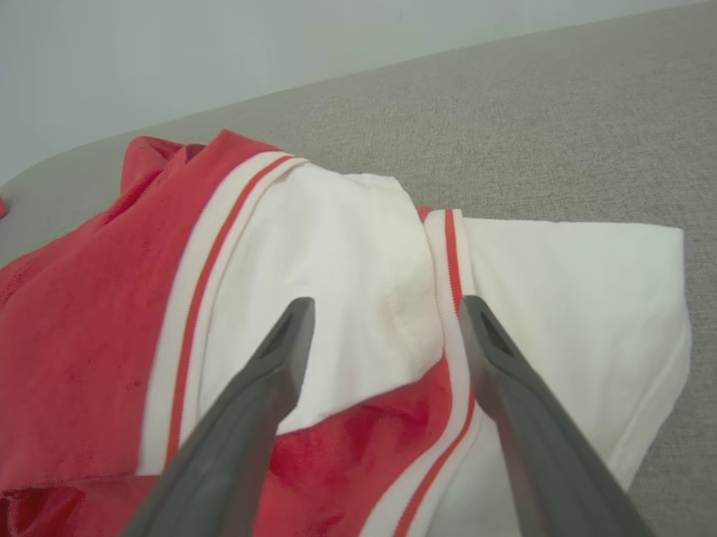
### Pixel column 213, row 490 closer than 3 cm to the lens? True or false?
false

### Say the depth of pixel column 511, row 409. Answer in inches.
2.7 in

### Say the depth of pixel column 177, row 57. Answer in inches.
21.0 in

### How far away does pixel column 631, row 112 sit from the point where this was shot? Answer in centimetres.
18.1 cm

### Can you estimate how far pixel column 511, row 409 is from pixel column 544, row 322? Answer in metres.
0.058 m

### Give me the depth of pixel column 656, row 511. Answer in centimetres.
9.0 cm

